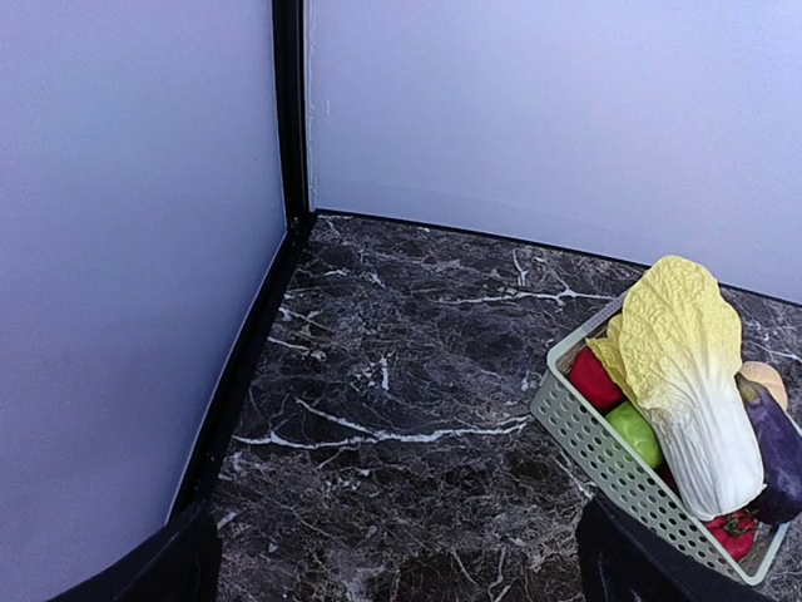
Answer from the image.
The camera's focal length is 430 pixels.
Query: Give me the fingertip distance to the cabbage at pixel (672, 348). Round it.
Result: About 11 in
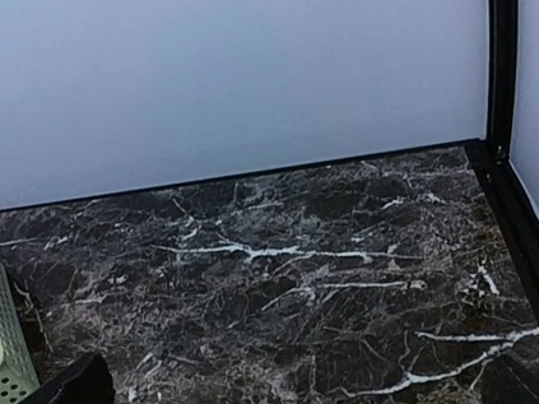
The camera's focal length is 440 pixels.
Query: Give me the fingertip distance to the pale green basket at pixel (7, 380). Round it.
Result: About 16 in
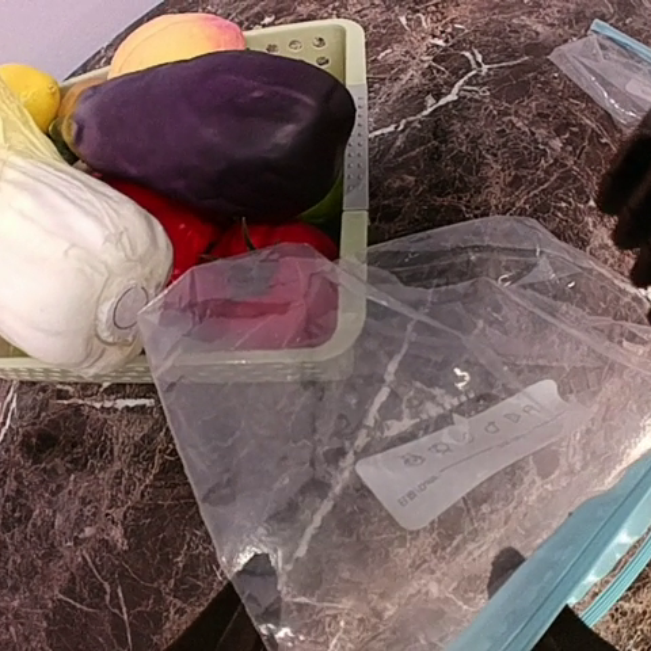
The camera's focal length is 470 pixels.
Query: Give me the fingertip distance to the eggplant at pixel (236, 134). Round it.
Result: About 6 in
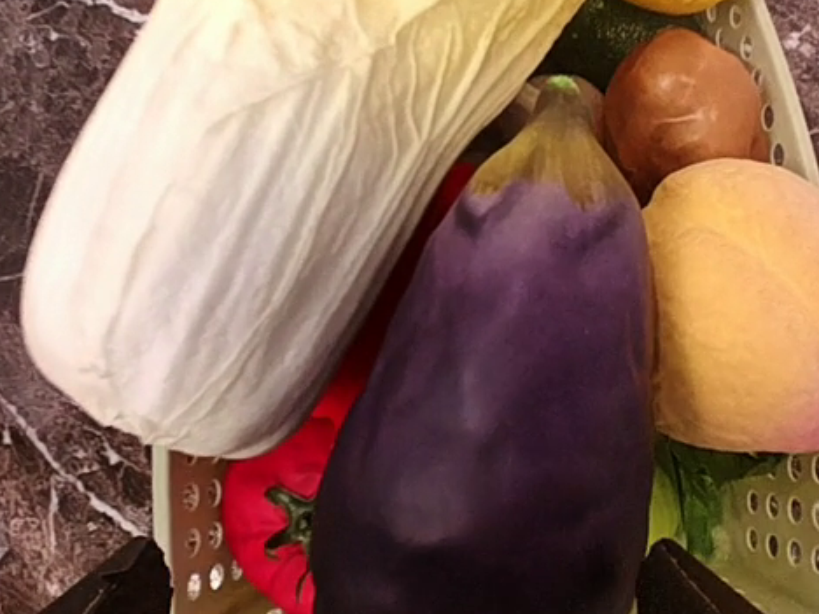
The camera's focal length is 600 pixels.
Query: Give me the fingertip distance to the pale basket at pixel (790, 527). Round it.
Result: About 6 in
